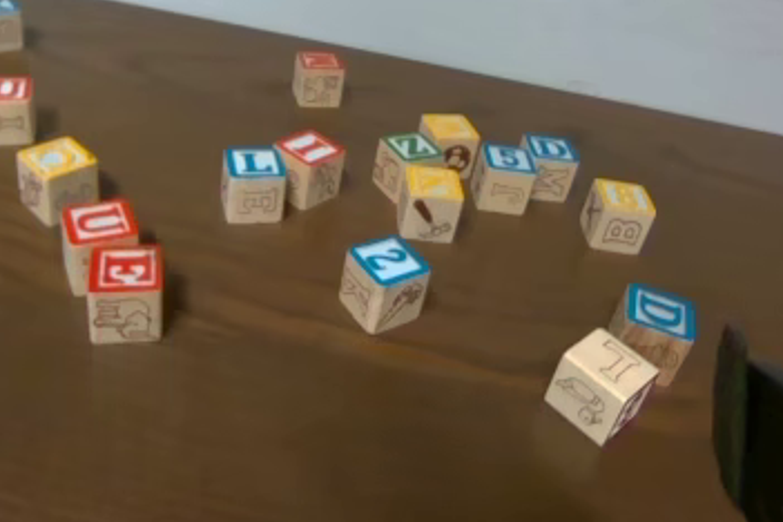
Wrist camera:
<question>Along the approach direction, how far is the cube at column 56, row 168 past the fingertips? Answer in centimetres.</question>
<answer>26cm</answer>
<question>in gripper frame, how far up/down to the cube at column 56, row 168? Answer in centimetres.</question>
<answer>8cm down</answer>
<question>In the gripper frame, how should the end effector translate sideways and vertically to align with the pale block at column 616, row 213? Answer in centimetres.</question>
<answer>15cm to the right, then 12cm down</answer>
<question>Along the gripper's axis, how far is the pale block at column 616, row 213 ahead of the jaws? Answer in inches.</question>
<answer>12in</answer>
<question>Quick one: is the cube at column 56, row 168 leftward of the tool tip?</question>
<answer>Yes</answer>
